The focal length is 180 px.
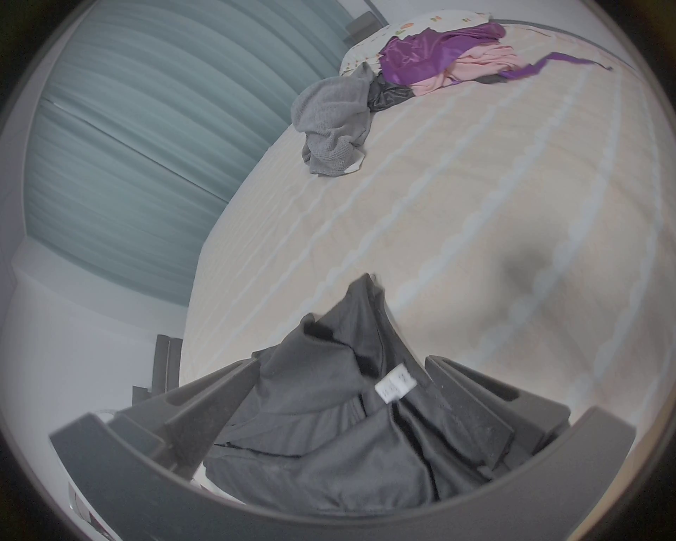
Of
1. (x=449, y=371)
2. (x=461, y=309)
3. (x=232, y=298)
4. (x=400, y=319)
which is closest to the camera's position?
(x=449, y=371)

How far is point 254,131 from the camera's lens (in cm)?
102.2

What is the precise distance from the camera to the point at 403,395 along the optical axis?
4.73 inches

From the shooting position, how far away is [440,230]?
155 mm

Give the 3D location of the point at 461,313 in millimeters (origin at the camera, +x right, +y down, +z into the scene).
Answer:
(95, 33, 123)

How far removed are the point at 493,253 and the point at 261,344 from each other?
319mm

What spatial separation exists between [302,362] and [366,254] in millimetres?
133

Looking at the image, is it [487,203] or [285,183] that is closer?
[487,203]

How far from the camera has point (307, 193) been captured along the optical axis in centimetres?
34.1

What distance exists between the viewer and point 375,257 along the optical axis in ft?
0.629

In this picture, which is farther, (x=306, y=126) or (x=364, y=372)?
(x=306, y=126)

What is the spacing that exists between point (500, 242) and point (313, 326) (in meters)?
0.188

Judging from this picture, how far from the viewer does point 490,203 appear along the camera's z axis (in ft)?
0.423

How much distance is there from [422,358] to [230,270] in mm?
539

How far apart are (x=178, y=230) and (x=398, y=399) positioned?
6.572ft

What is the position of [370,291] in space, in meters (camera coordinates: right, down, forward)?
(0.030, 0.019, 0.165)

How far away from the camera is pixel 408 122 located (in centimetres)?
23.3

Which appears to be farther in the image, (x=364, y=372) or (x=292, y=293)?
(x=292, y=293)

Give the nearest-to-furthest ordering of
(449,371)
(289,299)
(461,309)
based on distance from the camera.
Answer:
(449,371), (461,309), (289,299)

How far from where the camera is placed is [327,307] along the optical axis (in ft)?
0.688

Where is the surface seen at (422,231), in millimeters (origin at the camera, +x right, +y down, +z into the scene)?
(83, -38, 166)

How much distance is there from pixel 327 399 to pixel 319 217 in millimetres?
245

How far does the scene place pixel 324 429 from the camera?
14.9 cm
